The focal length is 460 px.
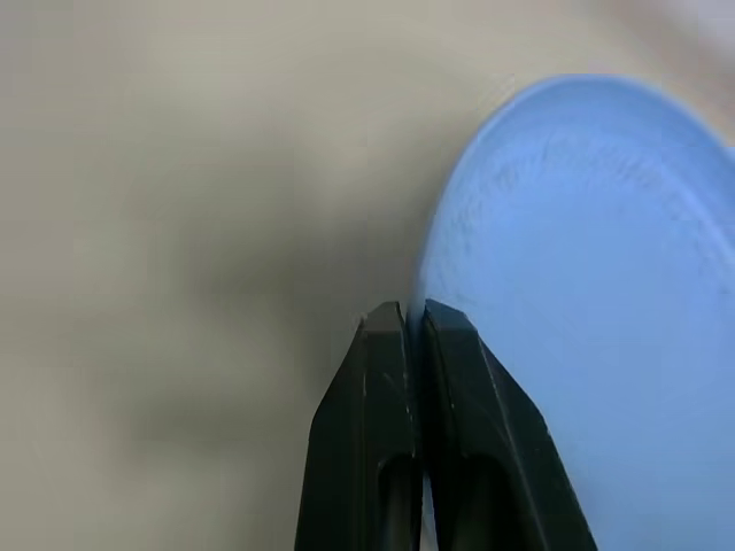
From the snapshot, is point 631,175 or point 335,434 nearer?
point 335,434

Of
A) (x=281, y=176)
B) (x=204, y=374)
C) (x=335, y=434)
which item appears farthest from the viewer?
(x=281, y=176)

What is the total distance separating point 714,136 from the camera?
0.569 ft

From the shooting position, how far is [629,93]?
15.3cm

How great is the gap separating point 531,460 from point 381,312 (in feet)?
0.121

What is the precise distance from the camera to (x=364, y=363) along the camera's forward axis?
72 mm

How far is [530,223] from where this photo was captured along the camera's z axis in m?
0.142

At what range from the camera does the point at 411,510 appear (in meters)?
0.063

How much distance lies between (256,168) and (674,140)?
156mm

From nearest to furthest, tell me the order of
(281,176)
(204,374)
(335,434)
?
(335,434), (204,374), (281,176)

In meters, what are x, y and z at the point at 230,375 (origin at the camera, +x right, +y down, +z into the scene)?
(-0.037, 0.026, 0.121)

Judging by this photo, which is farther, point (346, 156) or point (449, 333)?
point (346, 156)

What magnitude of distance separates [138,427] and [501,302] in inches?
3.99

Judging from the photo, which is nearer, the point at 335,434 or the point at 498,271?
the point at 335,434

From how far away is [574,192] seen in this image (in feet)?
0.504

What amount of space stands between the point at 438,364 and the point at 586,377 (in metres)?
0.088

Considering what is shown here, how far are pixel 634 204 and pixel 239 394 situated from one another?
0.154 meters

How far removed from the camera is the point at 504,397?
0.068 meters

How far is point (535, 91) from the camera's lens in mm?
135

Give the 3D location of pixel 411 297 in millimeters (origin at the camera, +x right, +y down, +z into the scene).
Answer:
(10, 5, 102)

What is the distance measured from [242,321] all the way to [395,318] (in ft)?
0.209

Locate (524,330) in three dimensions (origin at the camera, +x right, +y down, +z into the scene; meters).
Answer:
(0.046, 0.016, 0.134)

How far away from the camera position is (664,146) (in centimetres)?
16.9
